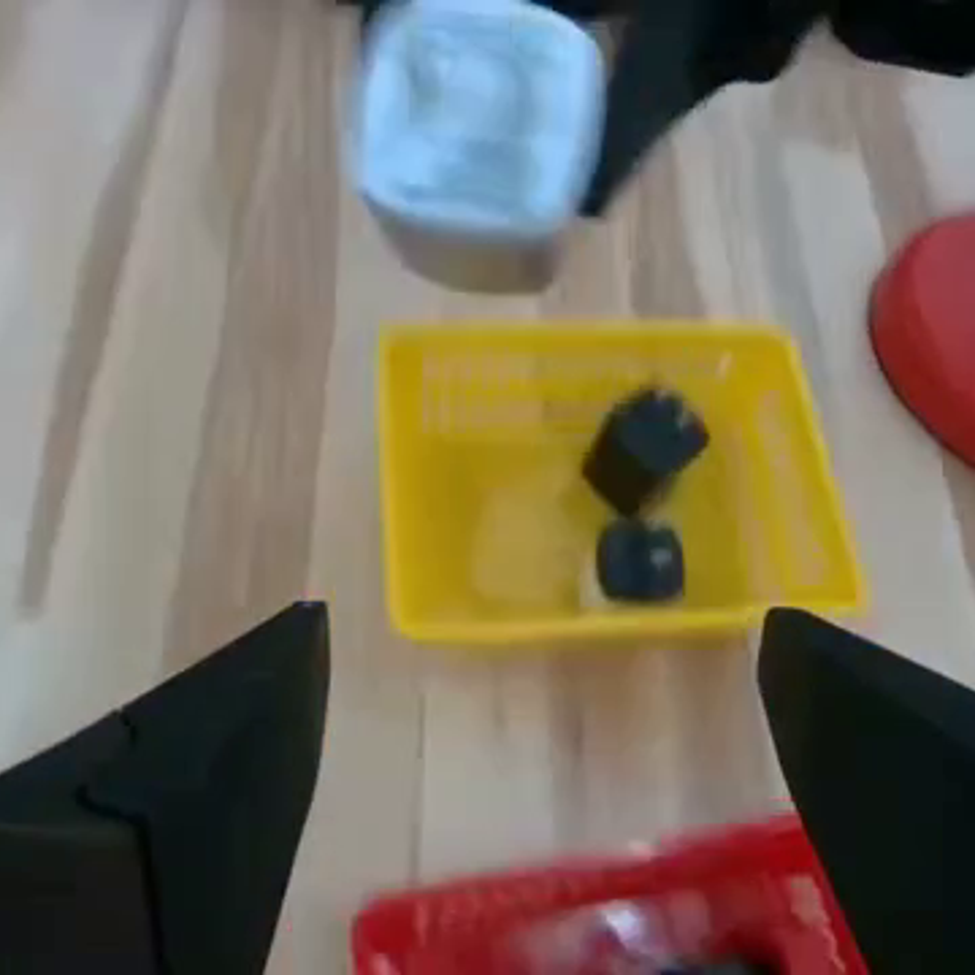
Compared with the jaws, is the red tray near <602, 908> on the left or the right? right
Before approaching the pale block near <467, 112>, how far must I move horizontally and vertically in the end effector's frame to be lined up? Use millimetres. It's 10mm left and 62mm up in the gripper's frame.
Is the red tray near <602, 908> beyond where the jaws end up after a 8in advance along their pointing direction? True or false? False.
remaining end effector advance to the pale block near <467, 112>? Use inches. 0.9in ahead.
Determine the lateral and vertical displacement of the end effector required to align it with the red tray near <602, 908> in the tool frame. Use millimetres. To center the red tray near <602, 908> on the tool axis, the gripper moves 29mm right and 144mm down.
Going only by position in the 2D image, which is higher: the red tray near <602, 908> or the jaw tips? The jaw tips are higher in the 2D image.
